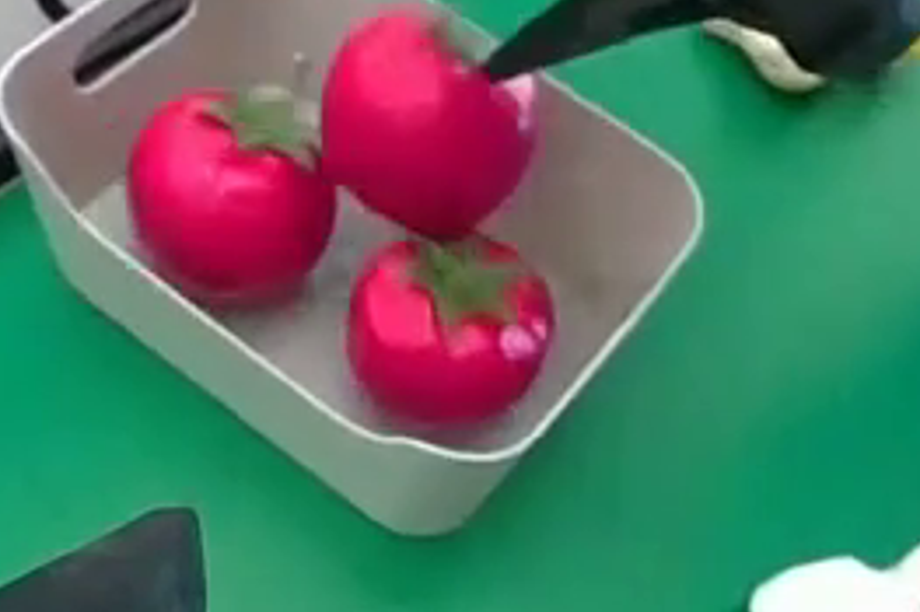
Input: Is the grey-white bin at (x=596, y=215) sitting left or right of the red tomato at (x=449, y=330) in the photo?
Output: right
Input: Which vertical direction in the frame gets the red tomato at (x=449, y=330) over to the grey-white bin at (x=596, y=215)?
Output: up
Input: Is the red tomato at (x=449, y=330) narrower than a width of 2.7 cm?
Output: no
